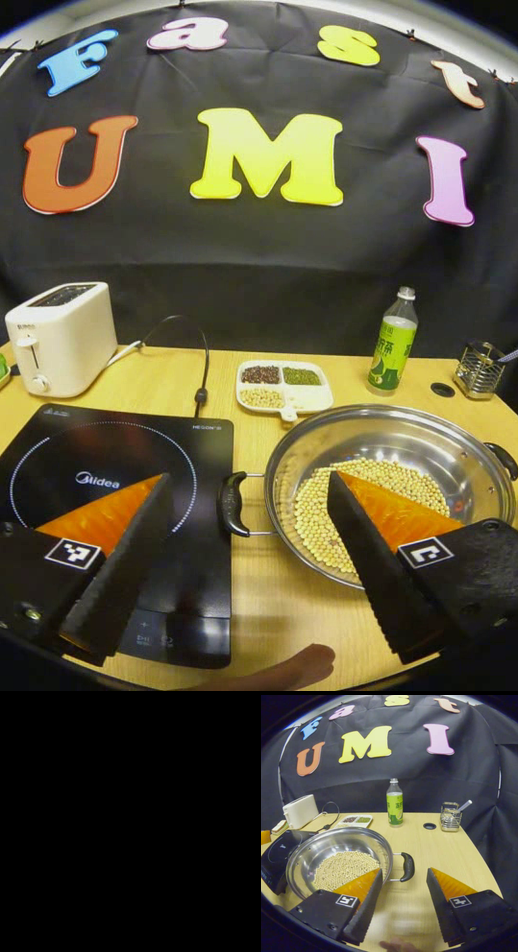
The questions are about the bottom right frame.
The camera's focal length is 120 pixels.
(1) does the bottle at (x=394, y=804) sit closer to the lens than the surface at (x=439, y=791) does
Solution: Yes
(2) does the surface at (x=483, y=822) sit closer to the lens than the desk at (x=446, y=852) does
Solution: No
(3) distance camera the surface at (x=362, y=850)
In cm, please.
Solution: 31.8 centimetres
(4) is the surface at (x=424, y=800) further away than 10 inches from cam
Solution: Yes
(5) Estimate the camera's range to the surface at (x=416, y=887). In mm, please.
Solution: 218 millimetres
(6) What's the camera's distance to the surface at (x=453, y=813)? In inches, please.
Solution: 14.8 inches
